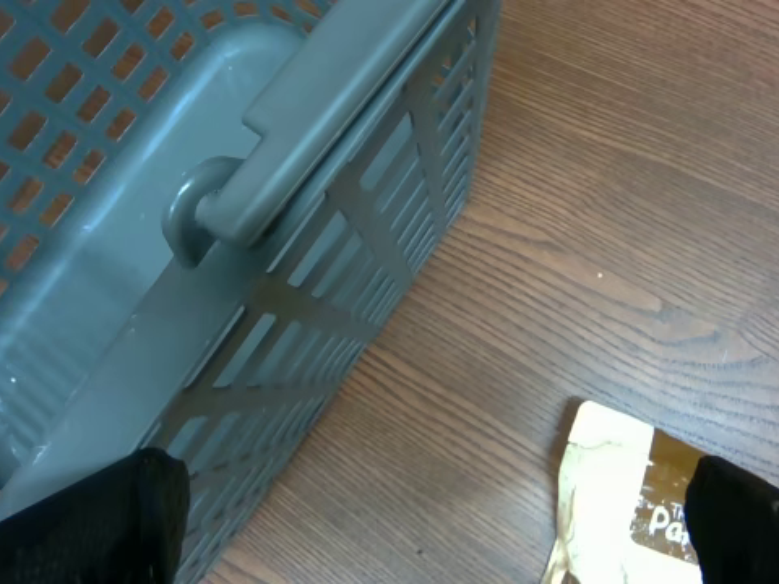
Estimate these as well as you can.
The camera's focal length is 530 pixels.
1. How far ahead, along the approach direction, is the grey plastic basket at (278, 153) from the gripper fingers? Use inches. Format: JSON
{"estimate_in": 1.6}
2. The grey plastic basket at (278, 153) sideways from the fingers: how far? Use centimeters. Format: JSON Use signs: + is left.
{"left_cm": 3.1}
